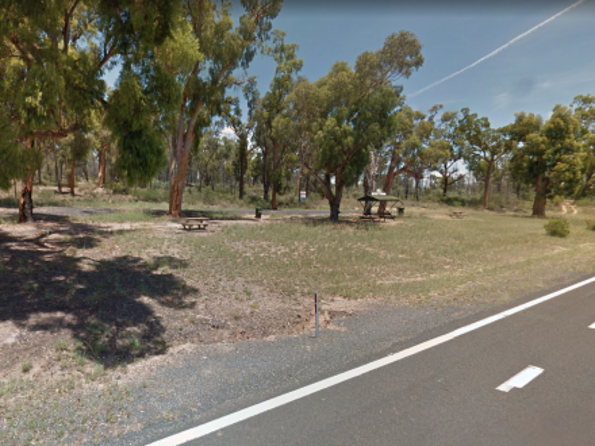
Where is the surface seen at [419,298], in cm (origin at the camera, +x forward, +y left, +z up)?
(695, -263, -164)

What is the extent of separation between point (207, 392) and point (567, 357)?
4647 mm

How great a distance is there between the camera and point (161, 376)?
356 cm

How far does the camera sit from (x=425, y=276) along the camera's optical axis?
30.3 feet

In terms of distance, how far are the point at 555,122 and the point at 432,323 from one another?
40624 mm

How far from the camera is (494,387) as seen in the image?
3.60 metres

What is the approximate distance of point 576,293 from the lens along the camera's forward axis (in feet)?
24.2

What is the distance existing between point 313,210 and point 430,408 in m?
34.1

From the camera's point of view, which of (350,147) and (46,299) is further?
(350,147)

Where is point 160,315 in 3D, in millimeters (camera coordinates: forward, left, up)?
(5278, 2461, -1647)

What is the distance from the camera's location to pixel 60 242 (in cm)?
987

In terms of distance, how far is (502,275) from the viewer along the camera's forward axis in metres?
9.21

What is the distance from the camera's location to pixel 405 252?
12.9m

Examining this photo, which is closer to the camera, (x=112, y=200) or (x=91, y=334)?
(x=91, y=334)

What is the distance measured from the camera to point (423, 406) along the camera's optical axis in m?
3.22

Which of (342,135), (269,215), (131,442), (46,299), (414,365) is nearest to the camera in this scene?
(131,442)

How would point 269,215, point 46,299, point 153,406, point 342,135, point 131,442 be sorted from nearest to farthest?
point 131,442
point 153,406
point 46,299
point 342,135
point 269,215

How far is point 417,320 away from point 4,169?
8.76 metres

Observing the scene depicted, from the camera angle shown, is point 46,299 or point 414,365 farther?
point 46,299

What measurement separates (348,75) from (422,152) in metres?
13.6

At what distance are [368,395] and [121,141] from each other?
20.2ft

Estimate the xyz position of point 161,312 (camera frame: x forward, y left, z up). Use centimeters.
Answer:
(540, 249, -164)

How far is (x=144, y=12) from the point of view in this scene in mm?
5301
